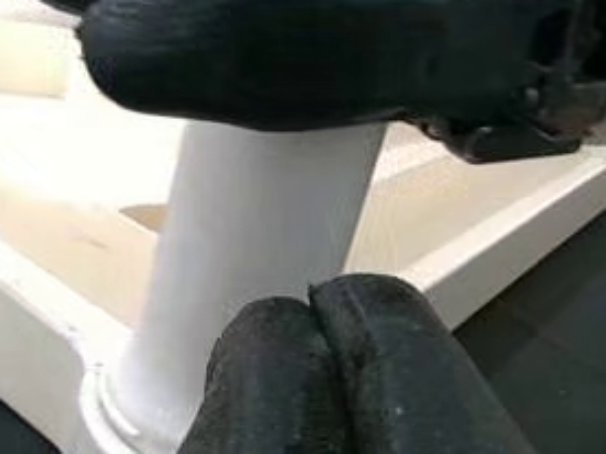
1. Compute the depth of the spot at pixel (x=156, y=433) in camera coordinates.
I'd estimate 162 mm.
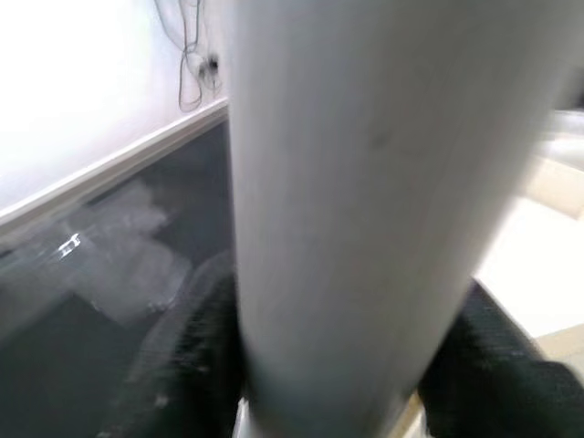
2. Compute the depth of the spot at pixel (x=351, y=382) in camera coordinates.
I'd estimate 61 mm.
